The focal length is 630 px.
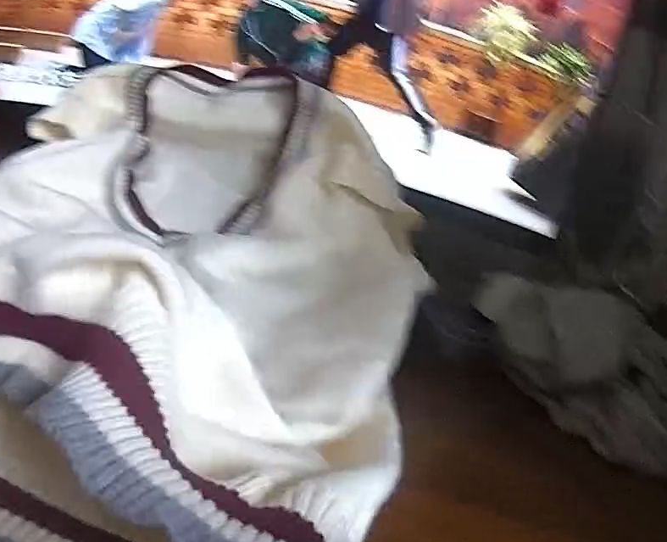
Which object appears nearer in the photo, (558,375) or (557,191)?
(558,375)

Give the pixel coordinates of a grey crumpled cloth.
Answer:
(625,367)

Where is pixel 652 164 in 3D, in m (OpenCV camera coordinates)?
(0.257, -0.101, 0.477)

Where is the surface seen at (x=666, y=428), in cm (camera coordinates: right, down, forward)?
(18.8, 8.2, 31.4)

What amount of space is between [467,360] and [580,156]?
0.205m

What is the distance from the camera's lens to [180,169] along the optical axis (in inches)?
17.81

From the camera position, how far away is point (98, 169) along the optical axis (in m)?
0.416

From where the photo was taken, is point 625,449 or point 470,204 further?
point 470,204

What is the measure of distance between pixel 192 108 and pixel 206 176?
0.245 ft

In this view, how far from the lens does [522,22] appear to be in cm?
47.1

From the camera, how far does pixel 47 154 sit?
0.402 meters

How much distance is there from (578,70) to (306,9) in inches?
8.62

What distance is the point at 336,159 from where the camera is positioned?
17.90 inches

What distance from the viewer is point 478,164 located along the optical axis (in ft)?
1.600

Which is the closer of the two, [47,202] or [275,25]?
[47,202]

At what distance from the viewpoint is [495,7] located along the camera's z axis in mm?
470

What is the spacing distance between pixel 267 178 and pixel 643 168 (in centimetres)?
30.3

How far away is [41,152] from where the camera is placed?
404 millimetres
